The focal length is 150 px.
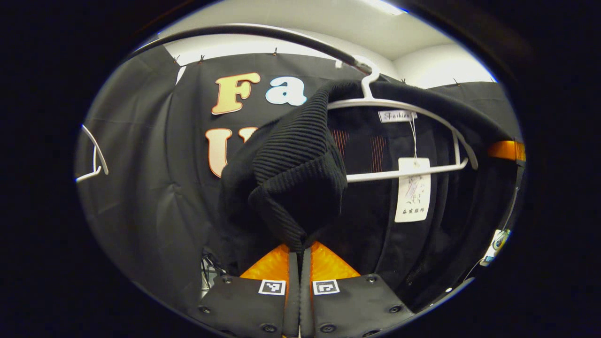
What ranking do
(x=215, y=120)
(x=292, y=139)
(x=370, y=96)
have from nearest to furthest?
(x=292, y=139)
(x=370, y=96)
(x=215, y=120)

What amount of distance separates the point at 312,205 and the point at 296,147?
0.054 metres

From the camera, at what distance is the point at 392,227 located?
5.56 inches

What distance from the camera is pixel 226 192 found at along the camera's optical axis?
142mm

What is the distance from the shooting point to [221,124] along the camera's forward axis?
2.472 ft

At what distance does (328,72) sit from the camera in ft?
2.847

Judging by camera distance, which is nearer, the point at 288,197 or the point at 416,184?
the point at 288,197

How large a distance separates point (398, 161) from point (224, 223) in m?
0.216

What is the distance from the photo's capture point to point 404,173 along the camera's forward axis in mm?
143

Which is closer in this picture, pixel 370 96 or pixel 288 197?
pixel 288 197

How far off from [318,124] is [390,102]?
0.108m

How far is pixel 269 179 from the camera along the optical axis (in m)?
0.106

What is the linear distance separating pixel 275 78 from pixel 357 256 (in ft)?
3.524

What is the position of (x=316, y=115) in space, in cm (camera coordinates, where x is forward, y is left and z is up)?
(11.0, -1.4, 4.9)

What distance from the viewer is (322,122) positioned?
0.357ft

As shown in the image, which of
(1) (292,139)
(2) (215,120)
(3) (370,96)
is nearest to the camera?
(1) (292,139)

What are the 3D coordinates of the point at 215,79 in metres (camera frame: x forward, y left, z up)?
(0.739, 0.588, 0.722)

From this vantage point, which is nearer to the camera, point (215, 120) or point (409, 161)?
point (409, 161)

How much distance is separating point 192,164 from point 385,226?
1.002m

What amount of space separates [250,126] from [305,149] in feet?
2.529

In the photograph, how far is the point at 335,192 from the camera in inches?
4.66

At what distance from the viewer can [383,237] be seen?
0.142m

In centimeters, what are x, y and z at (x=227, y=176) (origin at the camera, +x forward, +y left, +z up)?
(14.3, 7.4, -0.7)
